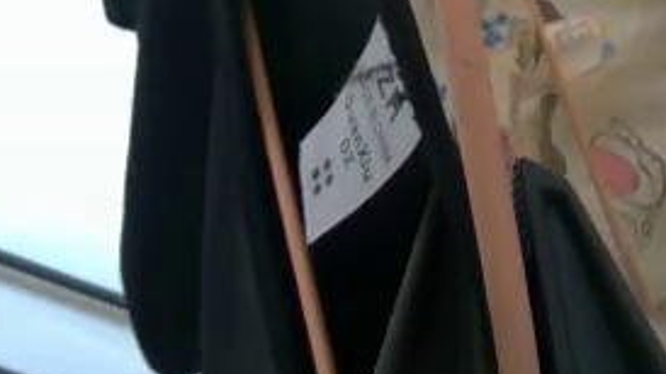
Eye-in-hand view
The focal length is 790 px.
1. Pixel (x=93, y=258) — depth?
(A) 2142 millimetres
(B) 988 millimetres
B
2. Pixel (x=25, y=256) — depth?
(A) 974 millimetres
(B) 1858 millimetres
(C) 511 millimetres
A
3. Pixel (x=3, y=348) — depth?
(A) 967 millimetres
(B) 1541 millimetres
A
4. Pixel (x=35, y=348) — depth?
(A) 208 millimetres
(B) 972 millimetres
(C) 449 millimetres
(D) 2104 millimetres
B
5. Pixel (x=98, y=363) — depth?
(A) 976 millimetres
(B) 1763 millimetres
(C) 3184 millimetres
A
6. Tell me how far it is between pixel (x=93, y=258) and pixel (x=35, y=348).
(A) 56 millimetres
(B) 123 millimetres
B
